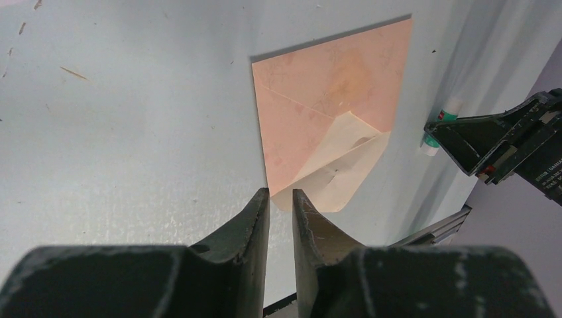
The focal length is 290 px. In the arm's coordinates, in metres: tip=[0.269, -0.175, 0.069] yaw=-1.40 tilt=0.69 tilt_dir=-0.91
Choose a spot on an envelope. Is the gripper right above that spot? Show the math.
Envelope: at (318, 119)
Spot straight below the gripper: (226, 148)
Offset right in the picture ≈ 0.081 m
Offset up in the picture ≈ 0.000 m
Picture right, in the arm's axes = (cos(yaw), sin(yaw)) = (cos(-1.40), sin(-1.40)) = (0.170, -0.985)
Picture up, in the arm's axes = (-sin(yaw), cos(yaw)) = (0.985, 0.170)
Move = offset right × picture right + offset up × picture up = 0.081 × (0.170, -0.985) + 0.000 × (0.985, 0.170) = (0.014, -0.080) m
Target = tip + move = (0.269, -0.175) + (0.014, -0.080) = (0.283, -0.255) m
Length of the move = √(0.014² + (-0.080)²) = 0.081 m
Lined up (within 0.02 m)? 0.081 ≥ 0.02, so no
